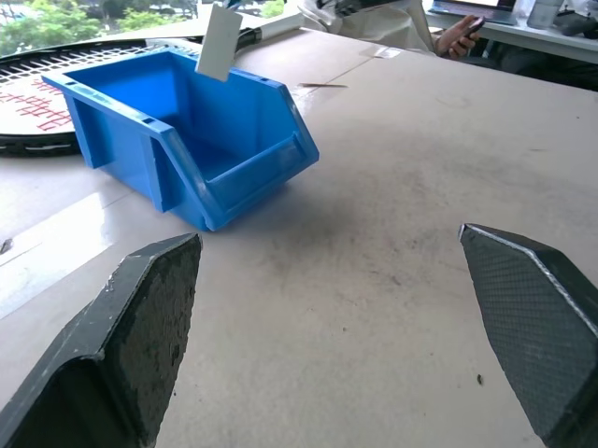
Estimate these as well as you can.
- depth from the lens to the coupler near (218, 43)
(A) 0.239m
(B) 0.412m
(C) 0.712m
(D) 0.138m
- (A)
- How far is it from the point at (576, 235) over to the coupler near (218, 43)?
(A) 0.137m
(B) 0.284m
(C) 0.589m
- (B)
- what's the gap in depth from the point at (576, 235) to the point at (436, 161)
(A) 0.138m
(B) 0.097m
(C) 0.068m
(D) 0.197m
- (C)
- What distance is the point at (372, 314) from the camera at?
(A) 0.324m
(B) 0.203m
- (B)
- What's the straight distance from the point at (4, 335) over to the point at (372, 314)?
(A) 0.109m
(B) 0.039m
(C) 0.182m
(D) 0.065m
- (C)
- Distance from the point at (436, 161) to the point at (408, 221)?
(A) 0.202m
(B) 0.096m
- (B)
